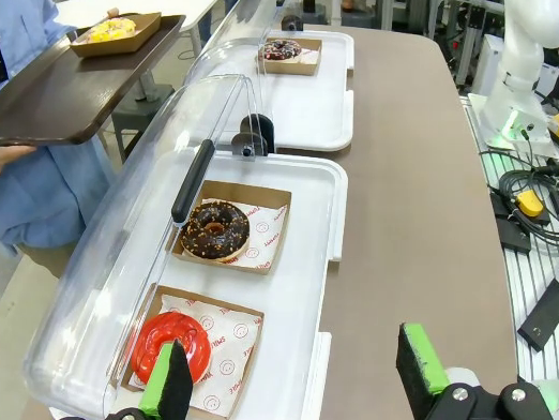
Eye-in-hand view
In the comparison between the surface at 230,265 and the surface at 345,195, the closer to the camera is the surface at 230,265.
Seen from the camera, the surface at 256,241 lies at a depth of 52.2 centimeters.
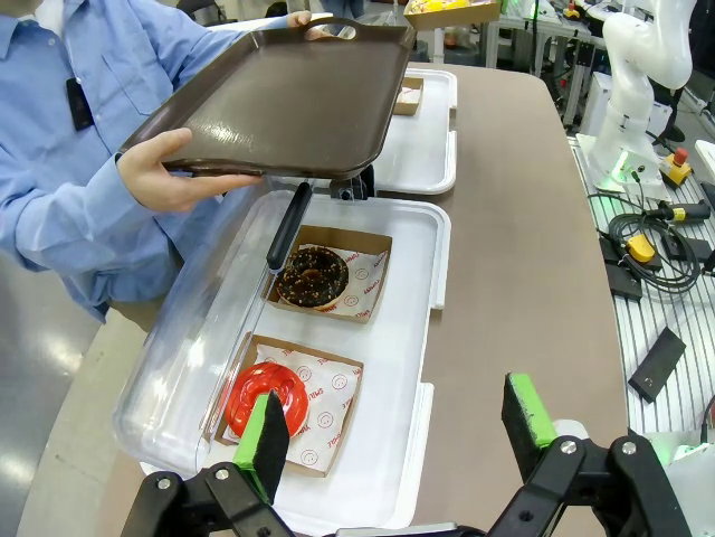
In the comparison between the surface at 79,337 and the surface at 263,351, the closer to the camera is the surface at 263,351.
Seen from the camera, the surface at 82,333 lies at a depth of 154.4 centimeters.
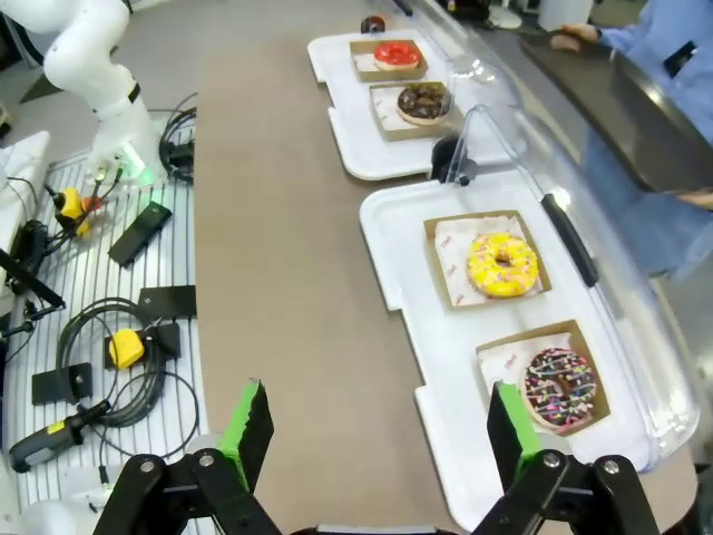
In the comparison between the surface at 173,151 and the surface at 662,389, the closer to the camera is the surface at 662,389.
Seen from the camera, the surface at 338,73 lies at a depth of 74.3 centimeters.
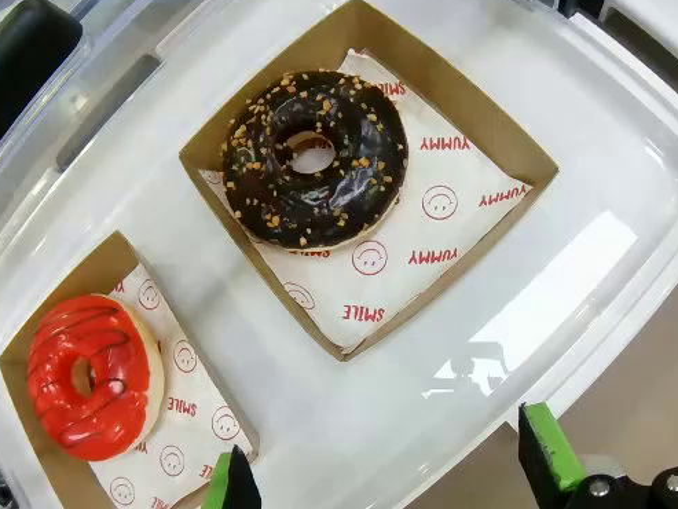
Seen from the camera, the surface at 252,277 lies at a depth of 26.1 centimeters.
